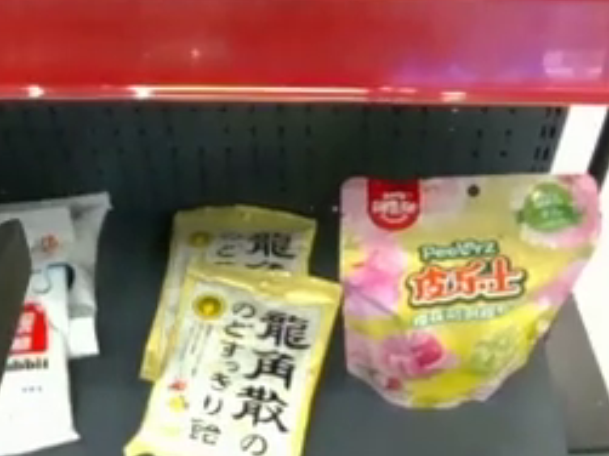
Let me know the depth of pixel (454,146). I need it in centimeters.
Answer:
About 72.5cm
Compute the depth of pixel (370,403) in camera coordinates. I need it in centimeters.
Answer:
About 63.7cm
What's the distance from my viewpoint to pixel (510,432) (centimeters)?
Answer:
About 62.1cm
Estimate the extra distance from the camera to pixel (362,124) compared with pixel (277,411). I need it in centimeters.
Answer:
About 9.7cm
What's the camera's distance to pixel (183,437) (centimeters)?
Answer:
About 58.7cm
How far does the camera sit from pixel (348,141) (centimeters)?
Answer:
About 71.5cm
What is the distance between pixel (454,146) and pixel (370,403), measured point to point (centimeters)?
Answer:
About 24.5cm
